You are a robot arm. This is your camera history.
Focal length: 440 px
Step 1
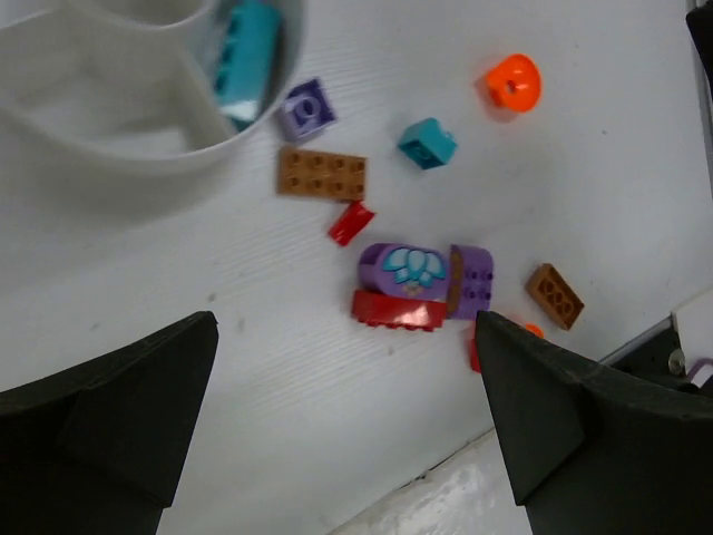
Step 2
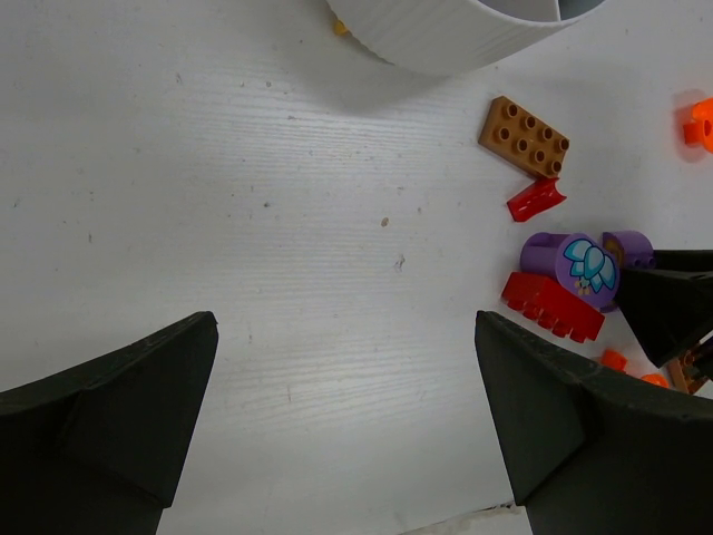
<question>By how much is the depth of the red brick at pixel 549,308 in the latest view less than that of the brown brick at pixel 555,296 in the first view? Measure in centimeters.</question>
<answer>12.8 centimeters</answer>
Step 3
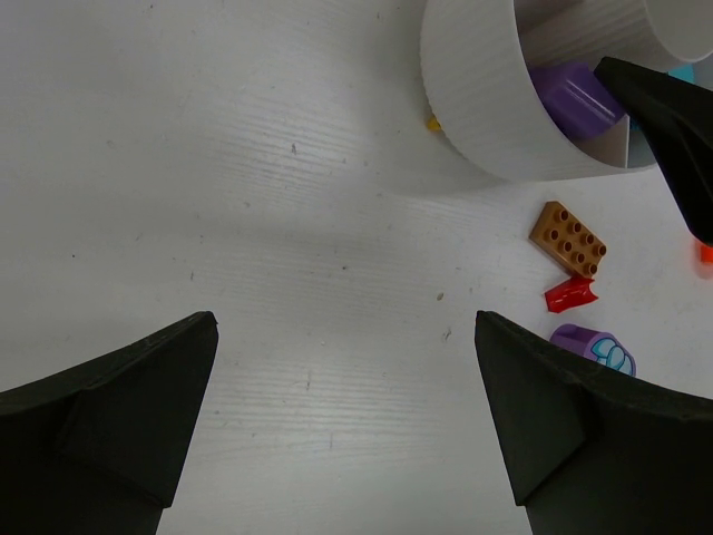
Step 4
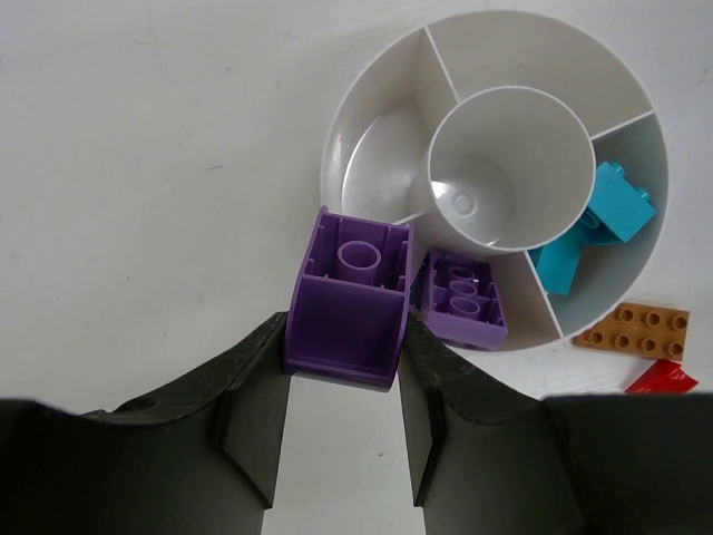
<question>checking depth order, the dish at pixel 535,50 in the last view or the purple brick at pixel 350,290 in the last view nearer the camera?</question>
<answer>The purple brick</answer>
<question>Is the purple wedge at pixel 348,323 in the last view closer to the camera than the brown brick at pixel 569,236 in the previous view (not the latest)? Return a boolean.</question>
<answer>True</answer>
